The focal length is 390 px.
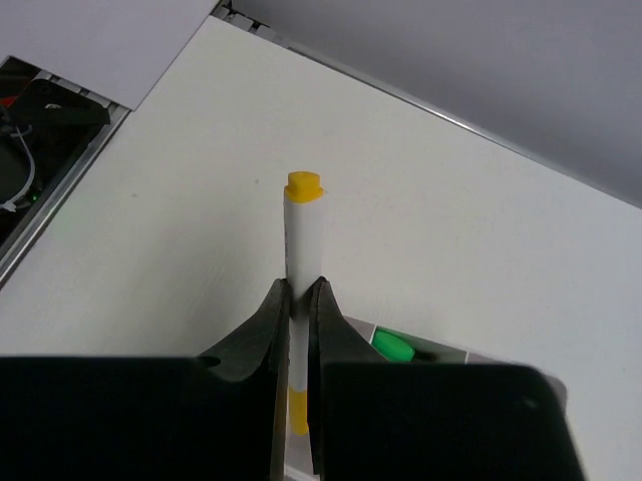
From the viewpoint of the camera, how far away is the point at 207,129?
14.52 inches

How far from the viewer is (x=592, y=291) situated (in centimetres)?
37.8

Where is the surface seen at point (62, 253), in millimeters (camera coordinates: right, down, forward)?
(-209, 5, 314)

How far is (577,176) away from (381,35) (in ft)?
0.860

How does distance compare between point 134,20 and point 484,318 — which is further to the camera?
point 134,20

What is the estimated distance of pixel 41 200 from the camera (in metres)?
0.319

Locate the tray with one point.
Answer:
(471, 359)

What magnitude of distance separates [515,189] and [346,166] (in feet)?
0.582

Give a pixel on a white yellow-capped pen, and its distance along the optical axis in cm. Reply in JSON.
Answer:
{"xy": [303, 251], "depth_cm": 12.8}

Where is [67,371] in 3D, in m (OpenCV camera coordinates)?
(-0.022, 0.011, 0.033)

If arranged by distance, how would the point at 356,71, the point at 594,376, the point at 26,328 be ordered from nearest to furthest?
the point at 26,328
the point at 594,376
the point at 356,71

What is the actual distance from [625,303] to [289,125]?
371mm

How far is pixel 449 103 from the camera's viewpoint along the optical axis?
1.481ft

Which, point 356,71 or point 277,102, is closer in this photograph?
point 277,102

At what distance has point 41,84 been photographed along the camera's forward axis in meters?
0.347

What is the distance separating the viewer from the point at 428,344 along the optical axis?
0.236m

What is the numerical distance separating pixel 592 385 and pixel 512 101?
0.292m

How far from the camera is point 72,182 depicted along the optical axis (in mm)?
331

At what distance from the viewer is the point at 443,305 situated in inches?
13.78
